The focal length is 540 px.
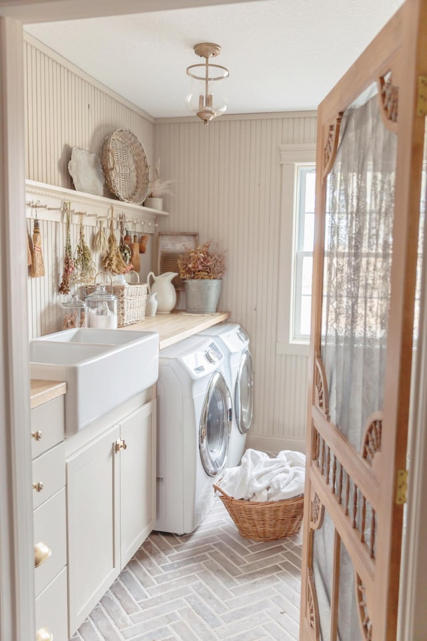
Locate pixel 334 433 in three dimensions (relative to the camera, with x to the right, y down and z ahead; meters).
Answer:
(0.34, 0.32, 1.53)

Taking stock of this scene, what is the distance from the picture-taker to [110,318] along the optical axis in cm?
295

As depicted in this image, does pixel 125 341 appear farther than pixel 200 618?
Yes

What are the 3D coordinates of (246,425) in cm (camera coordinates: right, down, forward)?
(24, 77, 398)

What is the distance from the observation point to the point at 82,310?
9.53 feet

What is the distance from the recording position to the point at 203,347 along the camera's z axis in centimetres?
312

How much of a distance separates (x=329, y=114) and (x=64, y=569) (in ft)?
5.81

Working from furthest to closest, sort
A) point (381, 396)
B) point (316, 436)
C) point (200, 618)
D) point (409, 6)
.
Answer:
point (200, 618), point (316, 436), point (381, 396), point (409, 6)

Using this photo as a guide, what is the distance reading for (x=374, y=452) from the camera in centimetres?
120

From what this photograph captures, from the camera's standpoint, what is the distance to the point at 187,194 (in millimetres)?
4188

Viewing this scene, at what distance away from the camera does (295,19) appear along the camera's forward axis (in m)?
2.38

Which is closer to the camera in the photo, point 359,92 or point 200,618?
point 359,92

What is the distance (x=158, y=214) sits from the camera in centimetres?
414

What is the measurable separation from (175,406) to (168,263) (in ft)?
5.72

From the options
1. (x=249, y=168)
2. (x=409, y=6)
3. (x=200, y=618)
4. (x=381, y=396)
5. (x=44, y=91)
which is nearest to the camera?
(x=409, y=6)

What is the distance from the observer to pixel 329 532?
162 centimetres

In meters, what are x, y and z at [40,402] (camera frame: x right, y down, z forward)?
(-0.55, 0.26, 1.72)

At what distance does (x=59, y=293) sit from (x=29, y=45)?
121cm

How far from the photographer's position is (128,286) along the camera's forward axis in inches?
129

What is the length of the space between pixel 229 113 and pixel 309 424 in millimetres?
2842

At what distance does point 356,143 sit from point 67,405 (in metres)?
1.26

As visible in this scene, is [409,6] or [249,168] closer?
[409,6]

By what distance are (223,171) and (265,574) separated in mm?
2778
